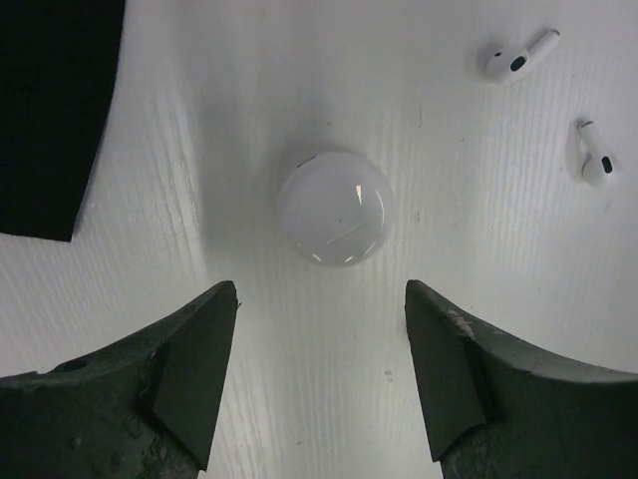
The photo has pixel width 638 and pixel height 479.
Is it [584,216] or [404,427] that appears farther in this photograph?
[404,427]

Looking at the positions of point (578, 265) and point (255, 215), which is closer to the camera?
point (255, 215)

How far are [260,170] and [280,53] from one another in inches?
1.80

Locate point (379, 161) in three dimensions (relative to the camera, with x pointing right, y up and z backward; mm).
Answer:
(23, 33, -168)

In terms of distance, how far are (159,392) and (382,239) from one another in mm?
108

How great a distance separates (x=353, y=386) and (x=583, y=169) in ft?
0.52

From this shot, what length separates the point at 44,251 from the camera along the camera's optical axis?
0.540ft

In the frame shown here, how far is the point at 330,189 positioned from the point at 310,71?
0.05m

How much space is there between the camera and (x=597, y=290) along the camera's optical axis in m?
0.21

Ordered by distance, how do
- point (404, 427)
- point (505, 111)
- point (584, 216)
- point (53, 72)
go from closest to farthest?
1. point (53, 72)
2. point (505, 111)
3. point (584, 216)
4. point (404, 427)

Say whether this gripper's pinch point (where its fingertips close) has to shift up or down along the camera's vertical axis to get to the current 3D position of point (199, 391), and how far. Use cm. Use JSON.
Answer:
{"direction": "down", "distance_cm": 2.2}

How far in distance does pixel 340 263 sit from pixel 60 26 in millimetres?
131

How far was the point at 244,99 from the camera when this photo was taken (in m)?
0.15

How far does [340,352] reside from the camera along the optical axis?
204mm

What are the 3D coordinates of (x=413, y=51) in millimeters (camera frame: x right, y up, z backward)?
(35, 74, -153)

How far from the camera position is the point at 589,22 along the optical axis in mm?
157

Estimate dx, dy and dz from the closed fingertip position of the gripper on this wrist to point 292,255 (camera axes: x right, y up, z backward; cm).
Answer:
(-1.3, 1.1, -3.0)

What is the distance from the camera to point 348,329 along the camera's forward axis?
0.20 metres

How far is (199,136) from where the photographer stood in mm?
155

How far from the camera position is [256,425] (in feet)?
0.71

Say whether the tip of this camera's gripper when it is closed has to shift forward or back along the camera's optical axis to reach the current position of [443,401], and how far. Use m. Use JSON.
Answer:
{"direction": "back", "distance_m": 0.048}

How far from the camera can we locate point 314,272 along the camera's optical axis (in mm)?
184

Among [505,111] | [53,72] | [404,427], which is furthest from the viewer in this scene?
[404,427]

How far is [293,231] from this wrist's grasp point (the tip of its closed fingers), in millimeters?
27

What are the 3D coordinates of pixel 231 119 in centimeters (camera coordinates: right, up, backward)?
(-3.7, 4.7, -15.4)

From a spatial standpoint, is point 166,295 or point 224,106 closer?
point 224,106

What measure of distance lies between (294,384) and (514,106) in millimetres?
172
